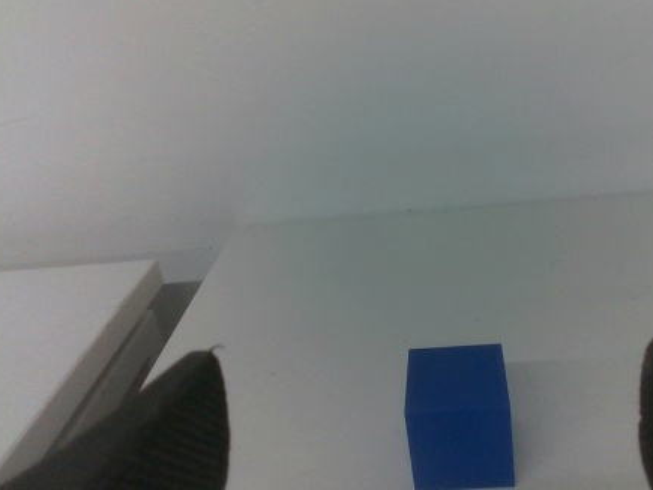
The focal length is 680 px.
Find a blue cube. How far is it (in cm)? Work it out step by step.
Pixel: (457, 393)
Edge pixels: (405, 421), (509, 415)
Span in the image = sqrt((509 - 405)**2 + (421 - 415)**2) = 104 px
Real span ~ 4.7 cm
Distance = focal length * real span / span in the image = 680 * 4.7 / 104 = 30.7 cm
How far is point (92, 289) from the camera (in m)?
0.559
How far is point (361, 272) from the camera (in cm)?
54.4
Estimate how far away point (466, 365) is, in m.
0.335
